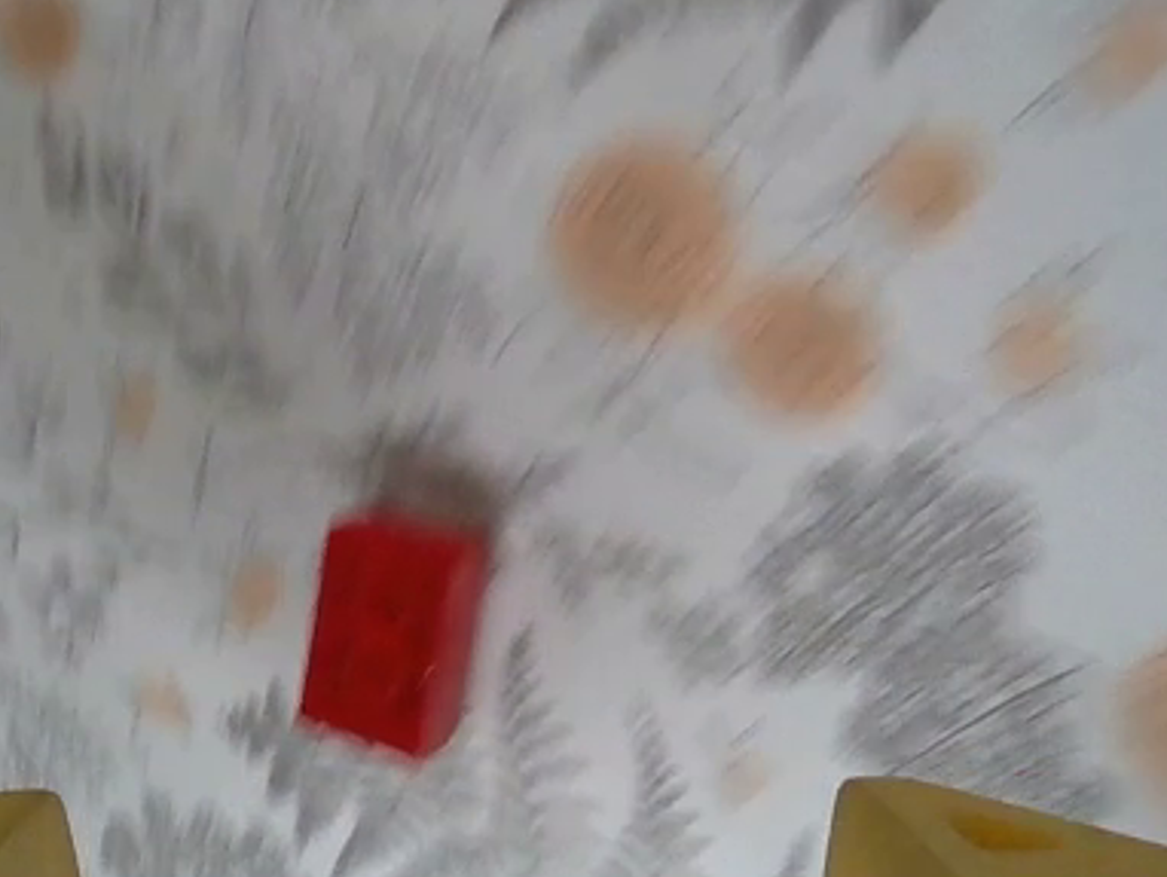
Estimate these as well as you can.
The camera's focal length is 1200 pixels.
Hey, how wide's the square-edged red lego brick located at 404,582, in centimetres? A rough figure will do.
4 centimetres
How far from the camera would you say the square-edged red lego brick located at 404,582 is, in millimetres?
257 millimetres
